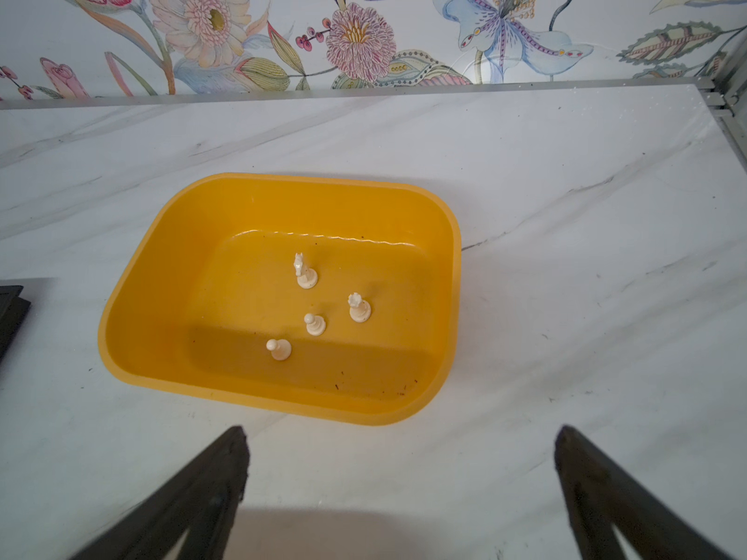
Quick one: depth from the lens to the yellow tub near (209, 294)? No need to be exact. Around 29 centimeters
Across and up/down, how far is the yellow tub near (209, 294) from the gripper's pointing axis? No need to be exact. 17 centimeters left / 7 centimeters down
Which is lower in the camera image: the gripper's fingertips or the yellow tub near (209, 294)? The gripper's fingertips
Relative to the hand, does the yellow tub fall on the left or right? Left
